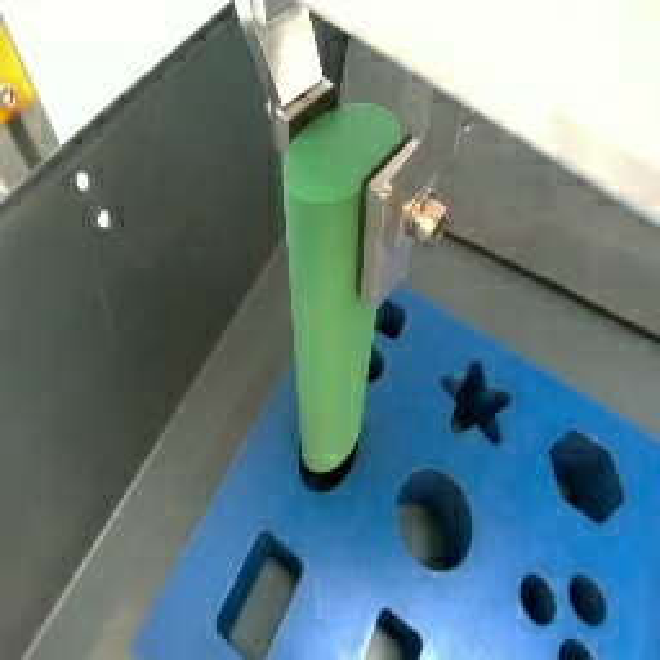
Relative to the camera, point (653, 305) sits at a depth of 34.0 cm.
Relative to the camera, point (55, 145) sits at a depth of 23.9 cm.
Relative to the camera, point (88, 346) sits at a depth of 23.5 cm.
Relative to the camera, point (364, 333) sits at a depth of 15.7 cm.
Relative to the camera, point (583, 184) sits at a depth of 34.2 cm.
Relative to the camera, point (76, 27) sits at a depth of 23.2 cm.
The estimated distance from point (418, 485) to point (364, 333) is 13.0 cm.
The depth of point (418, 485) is 25.4 cm.
